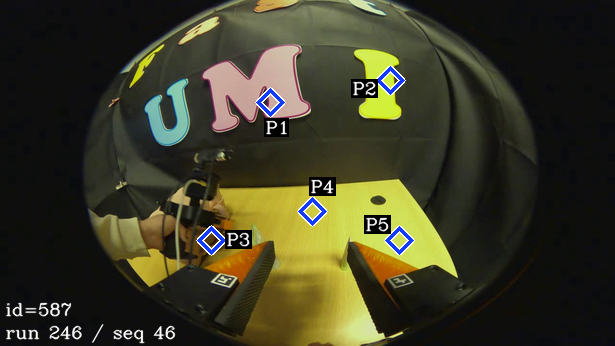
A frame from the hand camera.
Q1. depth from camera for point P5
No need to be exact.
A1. I'd say 323 mm.

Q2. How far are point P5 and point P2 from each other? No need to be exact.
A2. 557 mm

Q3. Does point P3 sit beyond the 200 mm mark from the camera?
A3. Yes

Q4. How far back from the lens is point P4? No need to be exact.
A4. Approximately 495 mm.

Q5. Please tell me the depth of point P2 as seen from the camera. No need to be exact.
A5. About 364 mm.

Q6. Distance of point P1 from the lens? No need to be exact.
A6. Approximately 422 mm.

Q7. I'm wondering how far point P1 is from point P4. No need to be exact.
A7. 419 mm

